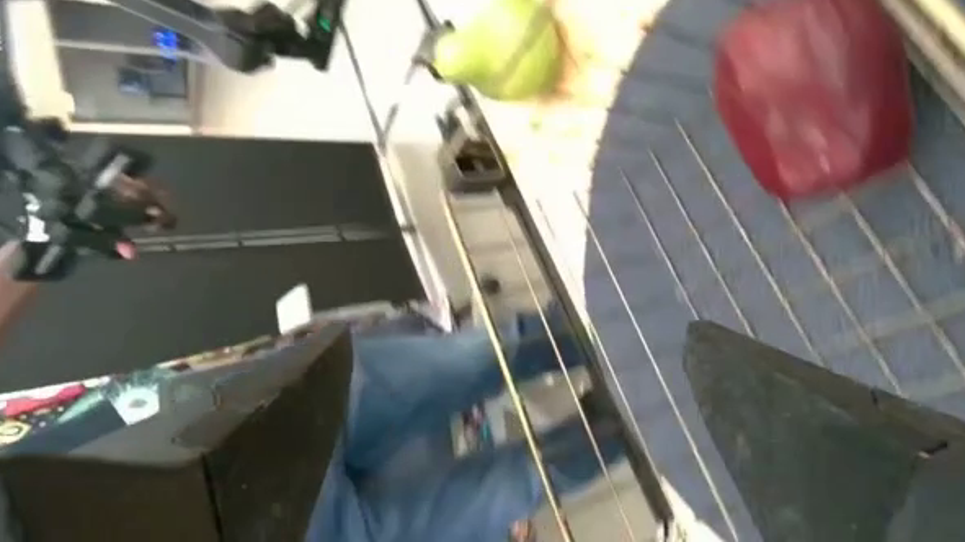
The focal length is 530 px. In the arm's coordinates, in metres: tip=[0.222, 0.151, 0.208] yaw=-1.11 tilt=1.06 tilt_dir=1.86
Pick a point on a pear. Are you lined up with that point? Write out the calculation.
Pear: pixel (498, 54)
Where the gripper would land if lowered straight down: (951, 245)
Error right in the image ≈ -0.244 m
Error up in the image ≈ 0.099 m
Image right, in the arm's axes = (cos(yaw), sin(yaw)) = (cos(-1.11), sin(-1.11)) = (0.445, -0.896)
Image up, in the arm's axes = (-sin(yaw), cos(yaw)) = (0.896, 0.445)
Move = error right * image right + error up * image up = -0.244 * (0.445, -0.896) + 0.099 * (0.896, 0.445) = (-0.020, 0.263) m
Goal = tip + move = (0.222, 0.151) + (-0.020, 0.263) = (0.202, 0.414) m
Length of the move = sqrt((-0.020)^2 + 0.263^2) = 0.264 m
Lined up (within 0.02 m)? 0.264 >= 0.02, so no
